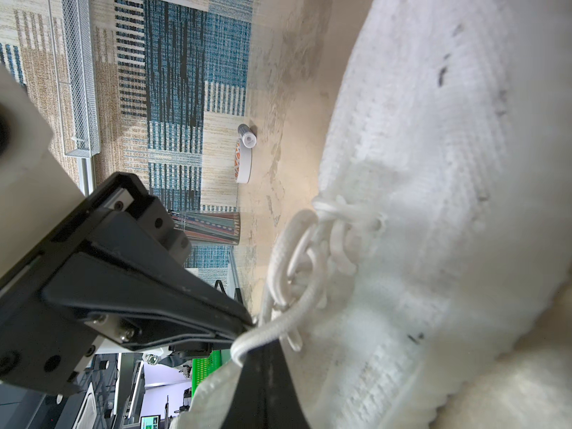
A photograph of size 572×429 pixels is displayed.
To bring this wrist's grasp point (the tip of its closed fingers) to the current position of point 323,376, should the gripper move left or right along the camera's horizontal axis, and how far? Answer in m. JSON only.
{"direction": "right", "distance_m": 0.025}

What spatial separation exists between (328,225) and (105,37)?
0.720 meters

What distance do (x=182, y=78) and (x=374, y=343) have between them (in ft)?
2.264

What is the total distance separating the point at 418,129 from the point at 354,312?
6.9 cm

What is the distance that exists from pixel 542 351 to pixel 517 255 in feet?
0.109

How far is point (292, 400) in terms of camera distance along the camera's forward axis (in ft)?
0.212

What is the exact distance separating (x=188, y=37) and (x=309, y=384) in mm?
711

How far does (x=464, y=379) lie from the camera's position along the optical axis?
0.286ft

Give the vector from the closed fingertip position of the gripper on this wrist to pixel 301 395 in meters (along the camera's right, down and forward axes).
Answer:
(0.016, 0.022, 0.010)

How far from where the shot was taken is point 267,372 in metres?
0.073

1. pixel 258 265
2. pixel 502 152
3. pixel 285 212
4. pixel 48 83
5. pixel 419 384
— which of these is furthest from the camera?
pixel 48 83

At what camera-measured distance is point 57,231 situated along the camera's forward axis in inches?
4.39

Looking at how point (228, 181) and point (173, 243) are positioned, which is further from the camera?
point (228, 181)

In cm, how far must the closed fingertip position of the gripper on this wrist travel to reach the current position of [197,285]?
3.7

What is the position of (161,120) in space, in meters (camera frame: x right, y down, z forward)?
(-0.331, -0.233, 0.612)

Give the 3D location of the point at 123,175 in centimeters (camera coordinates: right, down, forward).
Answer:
(-9.7, -2.2, 13.6)

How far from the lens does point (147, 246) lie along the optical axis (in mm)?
109

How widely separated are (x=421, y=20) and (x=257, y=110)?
1.349 feet

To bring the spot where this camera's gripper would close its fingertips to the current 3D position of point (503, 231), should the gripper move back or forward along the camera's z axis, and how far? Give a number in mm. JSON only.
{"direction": "back", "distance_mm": 25}

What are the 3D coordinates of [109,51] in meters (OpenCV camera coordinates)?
(-0.419, -0.362, 0.531)

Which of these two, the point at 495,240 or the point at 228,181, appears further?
the point at 228,181

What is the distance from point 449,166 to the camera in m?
0.074

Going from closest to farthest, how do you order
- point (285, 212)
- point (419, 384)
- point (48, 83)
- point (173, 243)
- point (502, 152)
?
1. point (502, 152)
2. point (419, 384)
3. point (173, 243)
4. point (285, 212)
5. point (48, 83)

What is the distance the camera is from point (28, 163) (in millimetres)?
80

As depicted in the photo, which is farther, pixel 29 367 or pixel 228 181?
pixel 228 181

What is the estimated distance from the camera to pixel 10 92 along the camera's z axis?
68mm

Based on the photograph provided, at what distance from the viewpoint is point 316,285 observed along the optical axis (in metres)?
0.097
